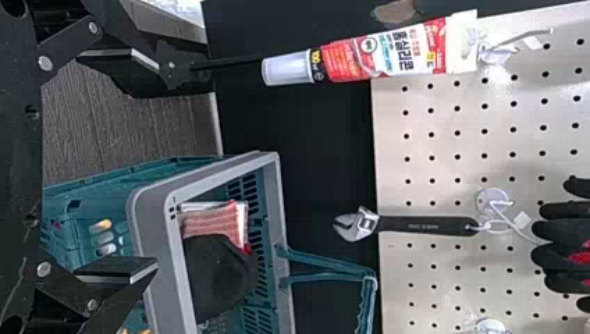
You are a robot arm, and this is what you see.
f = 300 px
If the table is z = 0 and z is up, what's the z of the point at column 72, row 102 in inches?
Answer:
0.0 inches
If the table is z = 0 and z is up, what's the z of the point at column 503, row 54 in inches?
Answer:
16.1 inches
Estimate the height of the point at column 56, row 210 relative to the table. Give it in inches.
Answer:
2.4 inches
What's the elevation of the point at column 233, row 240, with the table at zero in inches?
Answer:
3.9 inches
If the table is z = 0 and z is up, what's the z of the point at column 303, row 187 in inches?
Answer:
5.8 inches
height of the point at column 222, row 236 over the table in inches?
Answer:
3.7 inches
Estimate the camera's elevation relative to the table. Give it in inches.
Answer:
10.9 inches
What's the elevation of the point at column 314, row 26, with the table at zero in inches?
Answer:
7.3 inches
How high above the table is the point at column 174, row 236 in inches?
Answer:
5.9 inches
